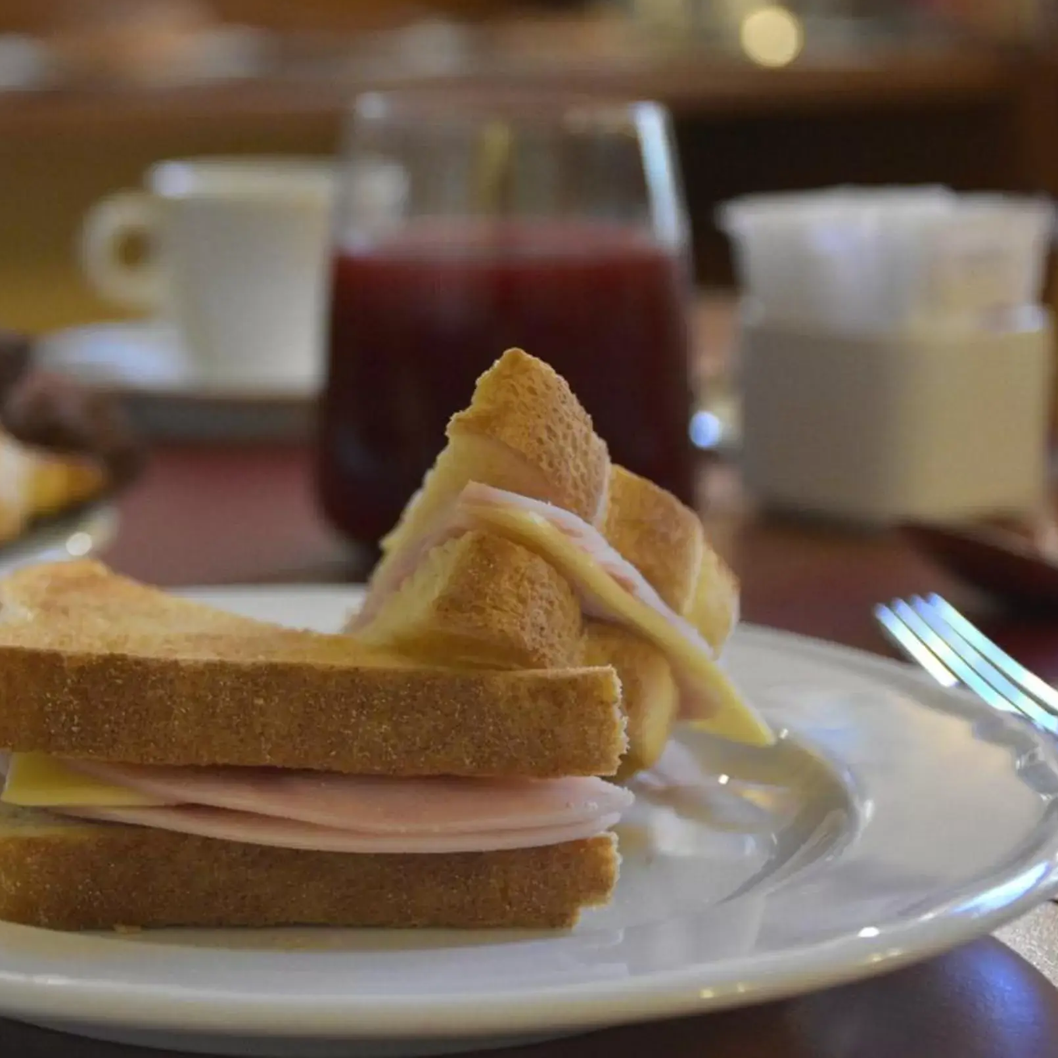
For the slice of yellow cheese near <636, 619> and pixel <647, 183>, whose distance to the camera is larger? pixel <647, 183>
I want to know how far the slice of ham near <382, 798> is from the camera. [cm] Leave out the unit. 49.4
Estimate the camera's range to the toasted bread slice near <252, 690>. [cm] Leave out the unit. 49.3
Find the distance between the glass of red juice near <500, 282> and the camera. [cm] Leave out the unit. 72.4
Which lies at the greater depth: pixel <296, 811> or pixel <787, 440>? pixel <787, 440>
What depth would a depth sensor at the camera report for pixel <35, 715> (cm)? Leave out the unit. 49.6
how far apart the glass of red juice near <500, 282> and the slice of yellow cheese near <636, 619>
[cm] Leave out the unit. 20.7
